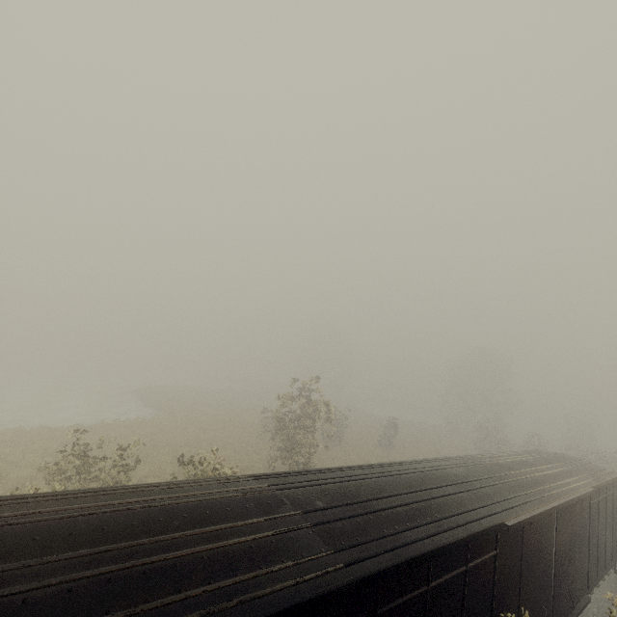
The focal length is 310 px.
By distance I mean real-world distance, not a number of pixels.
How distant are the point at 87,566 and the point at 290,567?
2348 millimetres

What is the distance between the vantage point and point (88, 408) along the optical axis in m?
30.5

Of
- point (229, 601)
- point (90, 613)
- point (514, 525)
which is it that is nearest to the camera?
point (90, 613)

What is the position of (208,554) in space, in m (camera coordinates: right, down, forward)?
(-1.26, 3.10, 3.88)

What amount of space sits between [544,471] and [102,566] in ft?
46.1

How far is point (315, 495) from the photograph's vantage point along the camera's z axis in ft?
19.5

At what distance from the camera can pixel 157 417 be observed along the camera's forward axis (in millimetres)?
29469

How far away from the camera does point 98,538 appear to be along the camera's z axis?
3.72m

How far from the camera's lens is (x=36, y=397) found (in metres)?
31.5

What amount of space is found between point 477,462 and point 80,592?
39.2ft

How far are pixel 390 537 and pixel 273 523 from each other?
207 centimetres

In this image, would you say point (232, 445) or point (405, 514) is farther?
point (232, 445)

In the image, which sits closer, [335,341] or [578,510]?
[578,510]

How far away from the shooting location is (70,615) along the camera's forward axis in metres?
2.83

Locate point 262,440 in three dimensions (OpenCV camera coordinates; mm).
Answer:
(-4105, 11797, 27656)

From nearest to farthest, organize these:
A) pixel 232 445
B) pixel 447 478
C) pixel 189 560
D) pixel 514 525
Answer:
pixel 189 560
pixel 514 525
pixel 447 478
pixel 232 445

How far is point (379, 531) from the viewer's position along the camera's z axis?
17.3ft

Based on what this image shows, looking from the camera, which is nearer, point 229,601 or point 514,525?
point 229,601

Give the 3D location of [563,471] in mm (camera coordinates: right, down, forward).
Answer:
(10067, 6451, 12180)

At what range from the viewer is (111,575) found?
3.30m

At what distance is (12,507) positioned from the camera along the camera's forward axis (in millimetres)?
4180
